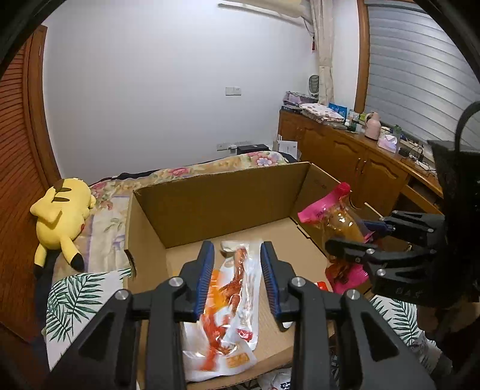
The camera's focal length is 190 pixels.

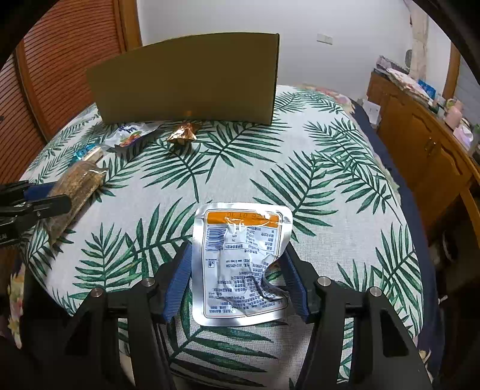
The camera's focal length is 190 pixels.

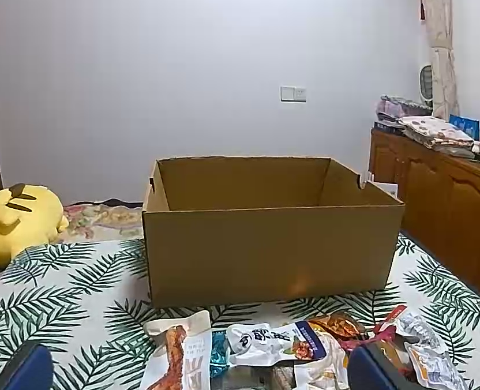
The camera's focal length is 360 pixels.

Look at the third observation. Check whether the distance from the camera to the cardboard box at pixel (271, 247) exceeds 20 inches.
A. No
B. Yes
A
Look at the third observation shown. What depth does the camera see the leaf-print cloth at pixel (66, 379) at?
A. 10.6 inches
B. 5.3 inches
A
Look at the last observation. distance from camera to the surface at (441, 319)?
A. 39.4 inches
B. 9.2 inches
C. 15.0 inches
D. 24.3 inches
C
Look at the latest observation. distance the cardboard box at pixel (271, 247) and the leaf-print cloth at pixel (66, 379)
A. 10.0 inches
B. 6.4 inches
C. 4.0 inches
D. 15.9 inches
A
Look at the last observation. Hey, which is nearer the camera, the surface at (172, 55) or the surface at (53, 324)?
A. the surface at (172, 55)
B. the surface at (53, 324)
B
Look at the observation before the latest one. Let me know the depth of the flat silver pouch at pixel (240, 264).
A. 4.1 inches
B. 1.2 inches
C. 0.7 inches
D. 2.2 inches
A
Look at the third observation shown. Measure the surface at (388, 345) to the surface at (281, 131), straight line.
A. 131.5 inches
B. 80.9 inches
B
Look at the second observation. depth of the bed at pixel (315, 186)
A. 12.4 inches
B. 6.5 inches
B
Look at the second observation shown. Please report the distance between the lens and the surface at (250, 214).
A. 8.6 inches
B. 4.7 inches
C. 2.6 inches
B
